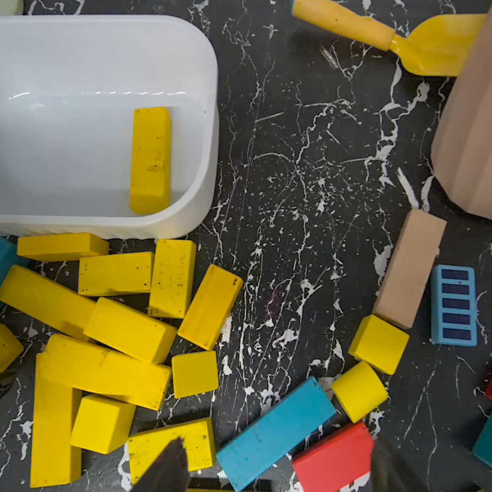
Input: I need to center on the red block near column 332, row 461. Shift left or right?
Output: right
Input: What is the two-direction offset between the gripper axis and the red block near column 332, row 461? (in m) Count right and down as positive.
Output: 0.04, 0.13
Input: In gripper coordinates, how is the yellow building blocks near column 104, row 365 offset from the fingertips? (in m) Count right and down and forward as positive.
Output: -0.13, 0.08, 0.12
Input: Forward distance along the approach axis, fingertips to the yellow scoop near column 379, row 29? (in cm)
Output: 30
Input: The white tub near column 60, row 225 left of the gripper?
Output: yes
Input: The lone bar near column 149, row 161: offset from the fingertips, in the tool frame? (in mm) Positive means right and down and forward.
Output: -117, -47, 227
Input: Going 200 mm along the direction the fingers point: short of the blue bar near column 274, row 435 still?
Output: no
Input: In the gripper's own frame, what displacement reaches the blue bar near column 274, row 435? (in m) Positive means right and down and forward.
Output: -0.01, 0.11, 0.10
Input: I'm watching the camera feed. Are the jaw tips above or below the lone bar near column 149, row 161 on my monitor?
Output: below
